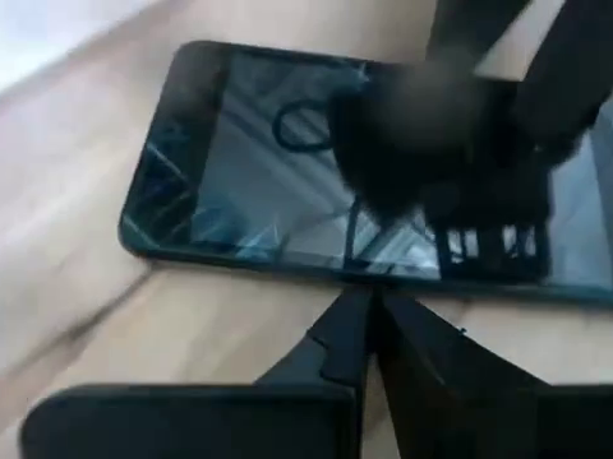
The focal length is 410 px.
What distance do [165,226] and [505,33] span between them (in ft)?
0.411

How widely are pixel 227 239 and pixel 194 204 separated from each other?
14 millimetres

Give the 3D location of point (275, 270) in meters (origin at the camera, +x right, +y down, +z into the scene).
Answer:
(-0.008, 0.011, 0.112)

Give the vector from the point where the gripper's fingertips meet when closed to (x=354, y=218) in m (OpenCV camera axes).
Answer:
(-0.005, -0.023, 0.006)

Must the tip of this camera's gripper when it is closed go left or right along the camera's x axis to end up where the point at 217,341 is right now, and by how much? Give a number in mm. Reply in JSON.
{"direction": "left", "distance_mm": 42}

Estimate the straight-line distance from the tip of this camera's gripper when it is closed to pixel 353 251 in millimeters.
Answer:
16

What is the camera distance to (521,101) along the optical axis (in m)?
0.106

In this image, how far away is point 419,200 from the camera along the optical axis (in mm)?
116

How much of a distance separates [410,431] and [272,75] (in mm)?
108

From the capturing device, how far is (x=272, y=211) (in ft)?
0.379

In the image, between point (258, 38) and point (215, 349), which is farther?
point (258, 38)

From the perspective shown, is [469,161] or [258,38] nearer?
[469,161]

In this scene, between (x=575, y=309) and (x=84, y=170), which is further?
(x=84, y=170)

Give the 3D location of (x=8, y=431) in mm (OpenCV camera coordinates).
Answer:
(-72, 49, 104)

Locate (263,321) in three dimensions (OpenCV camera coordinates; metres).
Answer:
(-0.011, 0.025, 0.113)

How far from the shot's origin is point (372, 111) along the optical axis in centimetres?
12.7

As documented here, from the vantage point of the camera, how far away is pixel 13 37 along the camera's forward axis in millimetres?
155

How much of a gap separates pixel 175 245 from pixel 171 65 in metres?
0.061

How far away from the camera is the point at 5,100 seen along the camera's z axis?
144 mm

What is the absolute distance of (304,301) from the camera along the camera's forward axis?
0.376 feet

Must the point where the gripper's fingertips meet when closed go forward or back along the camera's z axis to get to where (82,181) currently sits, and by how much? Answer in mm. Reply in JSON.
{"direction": "forward", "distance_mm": 23}

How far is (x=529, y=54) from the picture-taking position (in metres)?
0.139

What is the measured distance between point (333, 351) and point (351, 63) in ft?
0.326

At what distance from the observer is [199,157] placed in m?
0.122

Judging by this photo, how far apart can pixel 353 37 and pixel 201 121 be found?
69 millimetres
